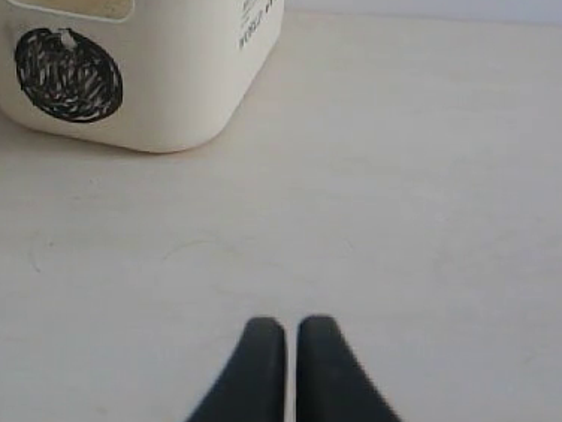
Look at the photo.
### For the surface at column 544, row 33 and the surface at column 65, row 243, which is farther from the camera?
the surface at column 544, row 33

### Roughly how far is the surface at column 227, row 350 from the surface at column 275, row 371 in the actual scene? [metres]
~0.253 metres

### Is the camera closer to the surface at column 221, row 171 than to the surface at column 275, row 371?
no

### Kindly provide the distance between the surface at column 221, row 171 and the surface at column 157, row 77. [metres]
~0.071 metres

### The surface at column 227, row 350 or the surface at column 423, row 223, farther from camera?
the surface at column 423, row 223

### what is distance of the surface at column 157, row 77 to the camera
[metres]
~0.423 metres

